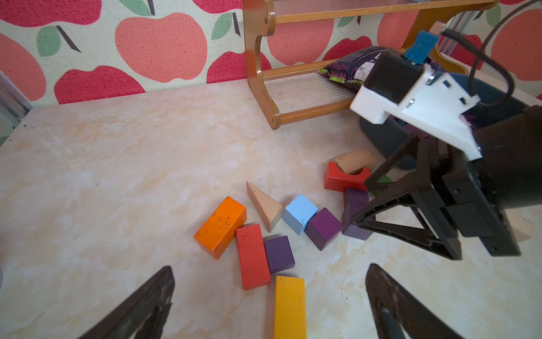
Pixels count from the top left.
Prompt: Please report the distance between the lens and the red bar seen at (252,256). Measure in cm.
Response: 20.8 centimetres

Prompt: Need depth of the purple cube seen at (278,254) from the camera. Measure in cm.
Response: 21.1 centimetres

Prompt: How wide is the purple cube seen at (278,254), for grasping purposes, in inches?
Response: 1.1 inches

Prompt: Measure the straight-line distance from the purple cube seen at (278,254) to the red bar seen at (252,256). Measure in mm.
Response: 29 millimetres

